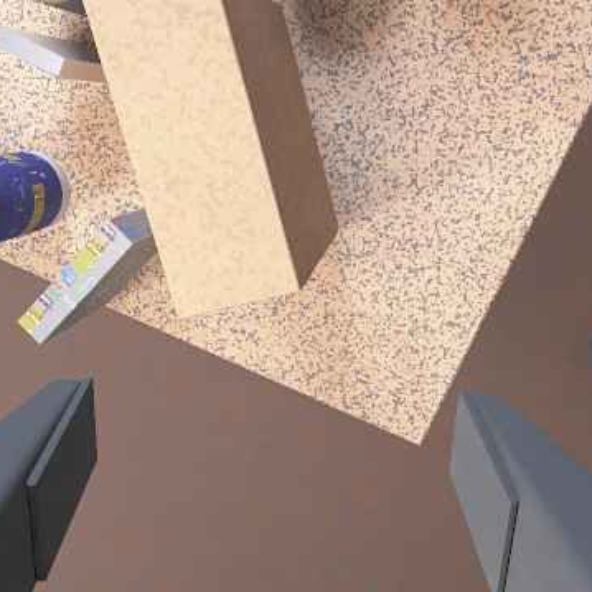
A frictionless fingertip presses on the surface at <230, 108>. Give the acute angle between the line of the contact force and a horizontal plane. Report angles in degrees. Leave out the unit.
90
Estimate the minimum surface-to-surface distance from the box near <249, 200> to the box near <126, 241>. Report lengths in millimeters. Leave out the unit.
46
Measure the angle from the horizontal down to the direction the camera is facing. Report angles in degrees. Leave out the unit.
75
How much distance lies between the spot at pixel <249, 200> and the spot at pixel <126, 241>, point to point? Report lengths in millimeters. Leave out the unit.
135
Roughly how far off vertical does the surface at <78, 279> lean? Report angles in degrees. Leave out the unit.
90
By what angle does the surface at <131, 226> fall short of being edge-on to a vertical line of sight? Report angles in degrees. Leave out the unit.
0
